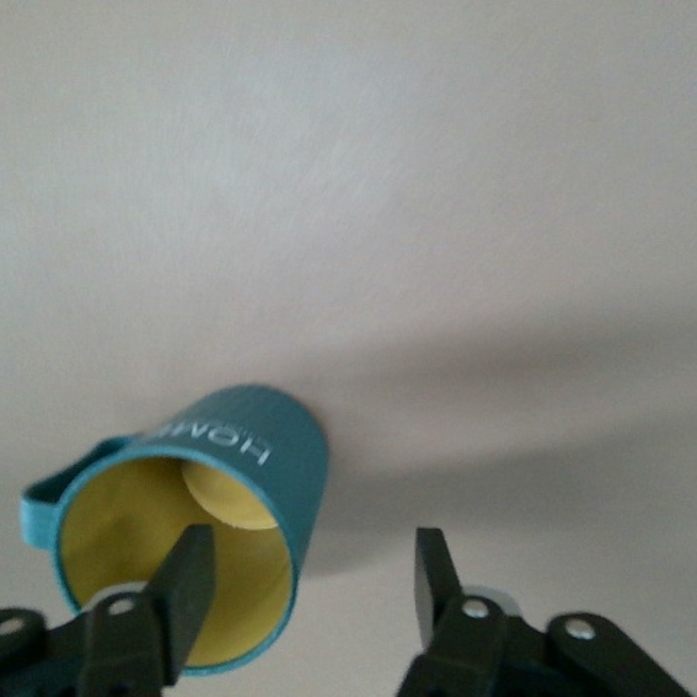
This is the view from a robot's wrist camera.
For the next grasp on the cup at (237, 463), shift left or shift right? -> The cup at (237, 463)? left.
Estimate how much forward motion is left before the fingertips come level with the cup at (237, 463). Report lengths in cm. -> Around 2.4cm to go.
